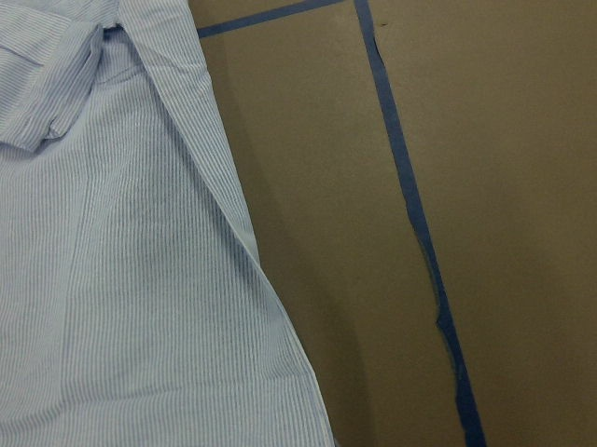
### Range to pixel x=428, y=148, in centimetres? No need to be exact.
28 centimetres

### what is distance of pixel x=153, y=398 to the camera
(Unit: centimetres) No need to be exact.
26 centimetres

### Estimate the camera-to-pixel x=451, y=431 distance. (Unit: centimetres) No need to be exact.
23 centimetres

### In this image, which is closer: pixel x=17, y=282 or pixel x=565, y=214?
pixel x=565, y=214

